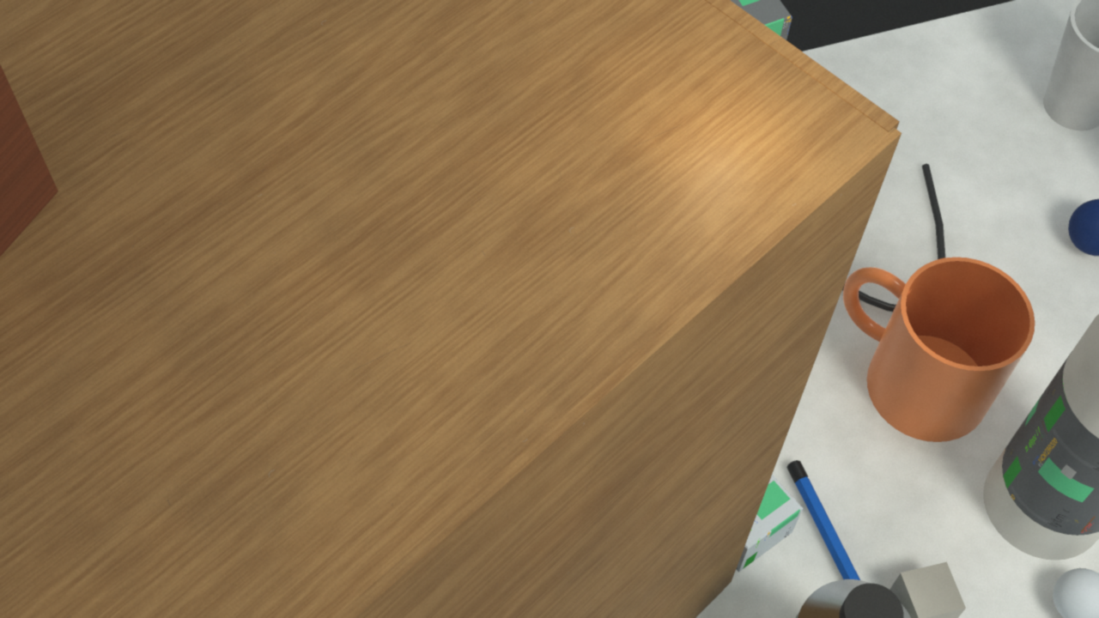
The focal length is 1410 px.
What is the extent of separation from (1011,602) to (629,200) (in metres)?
0.510

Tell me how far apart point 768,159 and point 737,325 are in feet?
0.192

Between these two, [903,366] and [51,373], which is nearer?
[51,373]

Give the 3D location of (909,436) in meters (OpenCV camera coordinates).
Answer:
(0.234, 0.083, 0.914)

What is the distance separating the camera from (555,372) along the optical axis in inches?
17.11

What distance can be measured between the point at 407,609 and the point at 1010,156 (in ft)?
2.465

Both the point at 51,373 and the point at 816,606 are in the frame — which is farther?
the point at 816,606

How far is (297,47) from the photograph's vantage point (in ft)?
1.643

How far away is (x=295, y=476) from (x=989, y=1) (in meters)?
2.245

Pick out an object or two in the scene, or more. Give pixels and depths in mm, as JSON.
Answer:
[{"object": "ball", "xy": [1077, 594], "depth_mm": 827}]

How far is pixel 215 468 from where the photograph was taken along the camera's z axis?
41.5cm

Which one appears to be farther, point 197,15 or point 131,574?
point 197,15

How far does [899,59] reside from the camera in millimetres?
1083

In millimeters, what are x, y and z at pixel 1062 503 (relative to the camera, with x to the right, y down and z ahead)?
(295, 112, 810)

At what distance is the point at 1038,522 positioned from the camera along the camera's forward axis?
83.9 cm

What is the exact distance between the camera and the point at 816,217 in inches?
18.75

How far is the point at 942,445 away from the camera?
2.989ft

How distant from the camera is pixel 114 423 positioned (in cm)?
42.1
